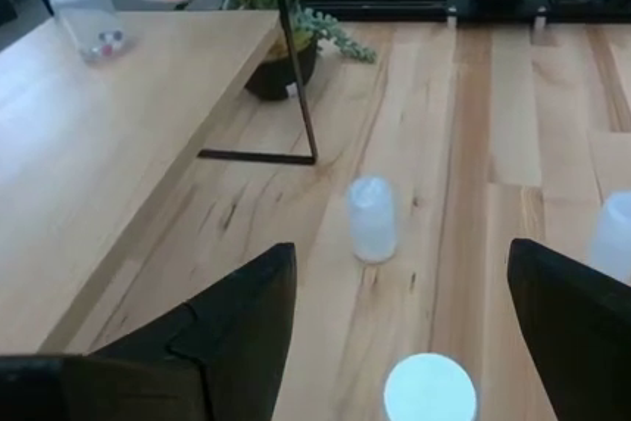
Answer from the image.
Query: Were the photo reflected across its horizontal midline, where would the round cap seen at <430, 398> end up, right or left?
Options: right | left
Result: right
Query: Would a gripper starting at the right edge of the image have more or less risk of hitting the round cap seen at <430, 398> than one at the left edge?
Options: less | more
Result: more
Query: When handing tools across in bottom-to-top image order, which of the round cap seen at <430, 398> or the chunky white bottle seen at <371, 202> passes over last?
Options: the chunky white bottle | the round cap
Result: the chunky white bottle
